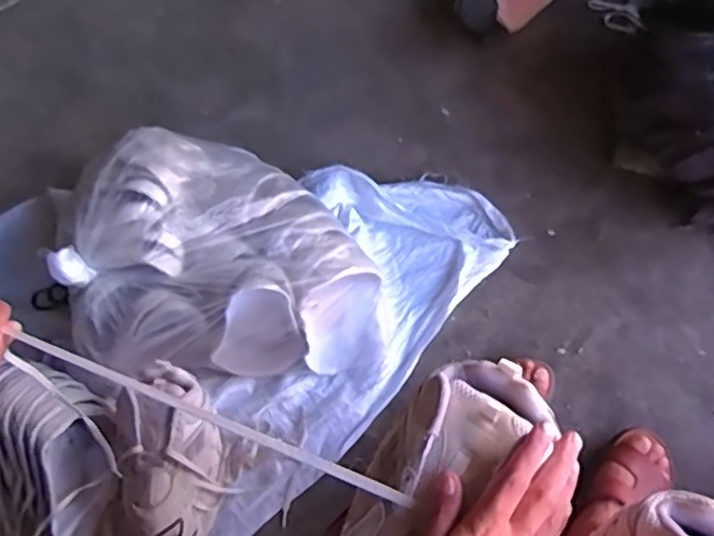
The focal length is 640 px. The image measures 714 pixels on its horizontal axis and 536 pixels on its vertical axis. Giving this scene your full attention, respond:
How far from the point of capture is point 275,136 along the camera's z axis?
4.279ft

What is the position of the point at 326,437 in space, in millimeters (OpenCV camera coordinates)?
(-46, 258, 968)

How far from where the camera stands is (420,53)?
4.548 ft

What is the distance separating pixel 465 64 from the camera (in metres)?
1.367

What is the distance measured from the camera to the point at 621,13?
1.406 m

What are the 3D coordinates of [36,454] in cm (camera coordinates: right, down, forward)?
(-42.7, 24.9, 84.6)

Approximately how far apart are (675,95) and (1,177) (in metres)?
1.225

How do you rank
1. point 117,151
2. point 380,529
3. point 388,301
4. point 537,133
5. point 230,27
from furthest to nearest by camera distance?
1. point 230,27
2. point 537,133
3. point 388,301
4. point 117,151
5. point 380,529

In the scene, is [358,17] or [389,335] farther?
[358,17]

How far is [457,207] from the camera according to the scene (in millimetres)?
1184

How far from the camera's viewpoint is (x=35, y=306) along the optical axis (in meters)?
1.087

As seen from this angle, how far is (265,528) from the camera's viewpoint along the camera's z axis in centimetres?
91.7

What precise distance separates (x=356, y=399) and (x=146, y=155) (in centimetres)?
49.3

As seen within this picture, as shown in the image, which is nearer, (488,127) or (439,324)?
(439,324)

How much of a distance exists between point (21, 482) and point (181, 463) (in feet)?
0.694

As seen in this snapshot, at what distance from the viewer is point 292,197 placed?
3.375 feet

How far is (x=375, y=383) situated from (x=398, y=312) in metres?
0.133

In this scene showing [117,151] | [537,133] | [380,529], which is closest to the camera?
[380,529]

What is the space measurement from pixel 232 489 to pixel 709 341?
0.791 meters

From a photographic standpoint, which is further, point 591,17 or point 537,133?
point 591,17

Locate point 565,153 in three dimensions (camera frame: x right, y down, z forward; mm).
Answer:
(405, -222, 1233)

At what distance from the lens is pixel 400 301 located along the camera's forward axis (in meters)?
1.094

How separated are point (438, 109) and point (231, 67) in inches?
18.19
